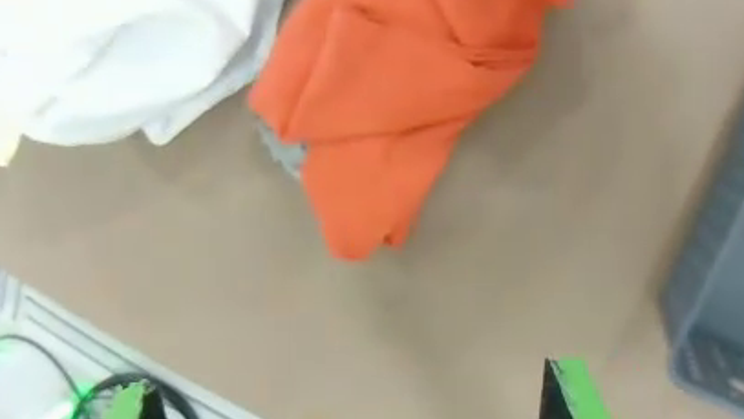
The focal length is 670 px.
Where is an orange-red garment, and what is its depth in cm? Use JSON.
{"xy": [412, 35], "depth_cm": 45.6}
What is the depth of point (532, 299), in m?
0.55
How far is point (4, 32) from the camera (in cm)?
45.2
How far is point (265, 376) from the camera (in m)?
0.63
